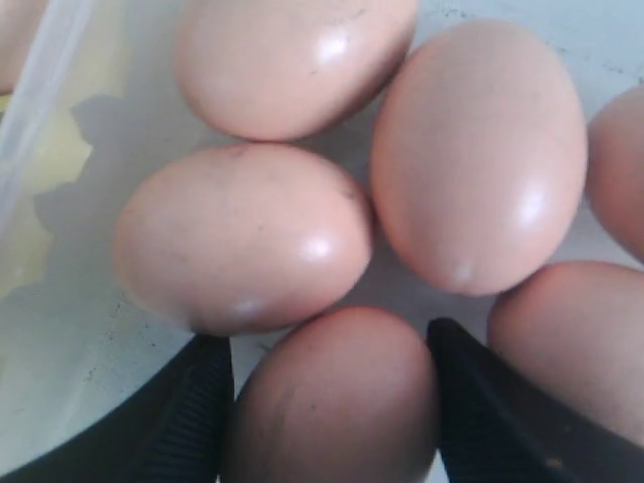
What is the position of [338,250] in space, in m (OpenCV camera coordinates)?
(0.003, 0.005, 0.096)

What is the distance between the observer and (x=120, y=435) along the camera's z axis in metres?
0.07

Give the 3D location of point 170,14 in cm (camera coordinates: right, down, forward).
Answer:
(-4.4, -6.1, 14.7)

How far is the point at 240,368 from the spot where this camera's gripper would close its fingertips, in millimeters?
32

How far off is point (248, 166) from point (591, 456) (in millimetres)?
72

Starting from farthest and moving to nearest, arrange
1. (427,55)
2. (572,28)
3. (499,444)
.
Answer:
(572,28)
(427,55)
(499,444)

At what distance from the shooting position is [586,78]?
13.3cm

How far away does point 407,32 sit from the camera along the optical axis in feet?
0.34

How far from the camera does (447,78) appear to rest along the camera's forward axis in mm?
90

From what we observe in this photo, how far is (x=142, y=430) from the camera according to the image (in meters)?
0.07

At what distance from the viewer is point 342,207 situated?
0.10 metres

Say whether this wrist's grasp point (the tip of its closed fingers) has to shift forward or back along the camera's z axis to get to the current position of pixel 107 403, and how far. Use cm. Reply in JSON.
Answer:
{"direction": "forward", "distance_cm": 2.6}

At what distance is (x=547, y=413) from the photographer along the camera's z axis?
0.08 metres

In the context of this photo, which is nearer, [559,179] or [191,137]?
[559,179]

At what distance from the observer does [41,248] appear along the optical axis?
0.490ft

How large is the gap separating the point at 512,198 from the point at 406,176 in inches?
0.73

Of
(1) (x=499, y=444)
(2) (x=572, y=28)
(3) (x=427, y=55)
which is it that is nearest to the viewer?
(1) (x=499, y=444)

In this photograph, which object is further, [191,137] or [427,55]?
[191,137]

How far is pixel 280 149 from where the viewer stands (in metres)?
0.10

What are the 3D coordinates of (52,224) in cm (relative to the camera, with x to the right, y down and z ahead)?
(-8.0, 0.1, 14.9)

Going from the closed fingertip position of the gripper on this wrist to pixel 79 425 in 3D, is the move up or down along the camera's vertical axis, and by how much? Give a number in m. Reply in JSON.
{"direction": "down", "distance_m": 0.025}

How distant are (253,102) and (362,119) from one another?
5.0 centimetres

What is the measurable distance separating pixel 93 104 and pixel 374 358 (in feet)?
0.37

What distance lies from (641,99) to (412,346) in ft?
0.21

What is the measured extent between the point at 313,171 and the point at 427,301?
0.06 m

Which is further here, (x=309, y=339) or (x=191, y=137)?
(x=191, y=137)

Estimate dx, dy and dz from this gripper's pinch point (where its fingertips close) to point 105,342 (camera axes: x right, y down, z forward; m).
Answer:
(-0.064, 0.001, 0.026)
